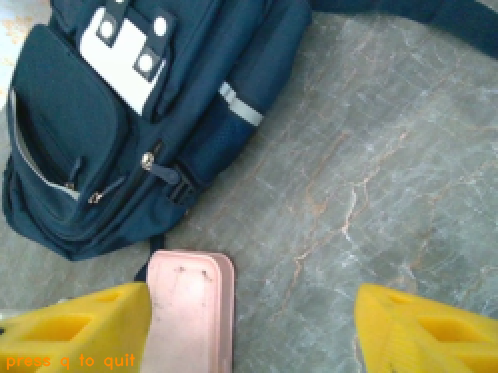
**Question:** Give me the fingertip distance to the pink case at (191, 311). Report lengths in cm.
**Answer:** 19.8

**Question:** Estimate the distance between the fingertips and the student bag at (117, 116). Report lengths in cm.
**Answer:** 23.2

